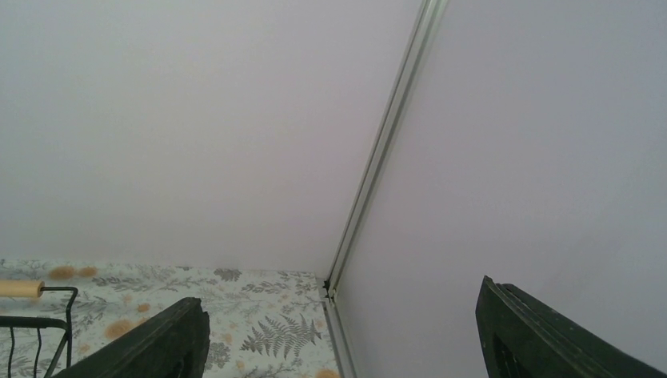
> Can you estimate how far the point at 284,46 is from the point at 394,165?
A) 134.4 centimeters
B) 27.9 centimeters
C) 295.1 centimeters
D) 61.2 centimeters
B)
> Can you estimate how far the point at 68,22 is from the point at 489,42?
A) 57.6 centimeters
B) 115.2 centimeters
A)
> Can you estimate how far the point at 394,91 is from the point at 77,267?
A) 69.2 centimeters
B) 125.6 centimeters
A)
> Along the optical axis, what's the offset from the point at 489,42 to the point at 394,91?
A) 18.4 centimeters
B) 30.7 centimeters
A)
> am i right that the point at 77,267 is further from camera than the point at 11,340
A) No
B) Yes
B)
